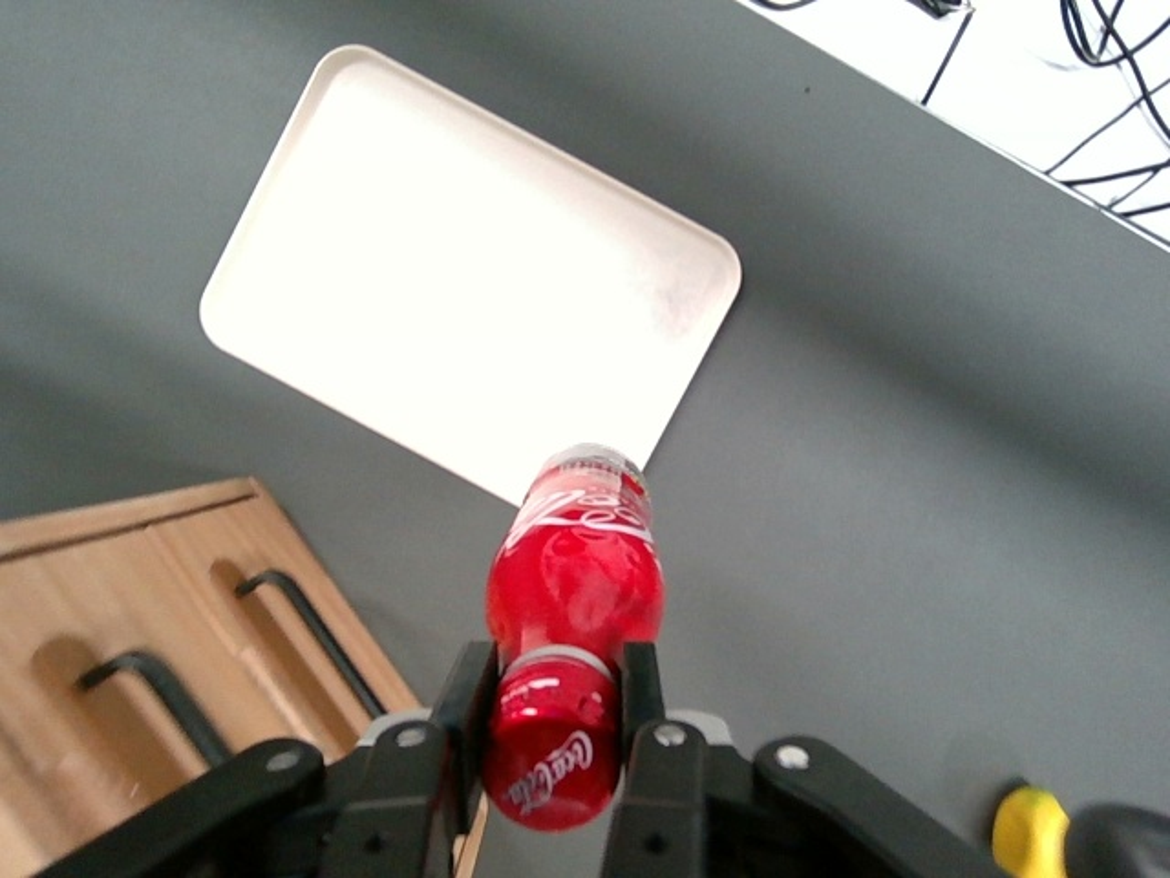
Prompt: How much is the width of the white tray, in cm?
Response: approximately 27.0 cm

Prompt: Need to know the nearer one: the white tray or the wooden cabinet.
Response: the wooden cabinet

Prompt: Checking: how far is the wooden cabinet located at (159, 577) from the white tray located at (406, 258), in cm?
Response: approximately 29.7 cm

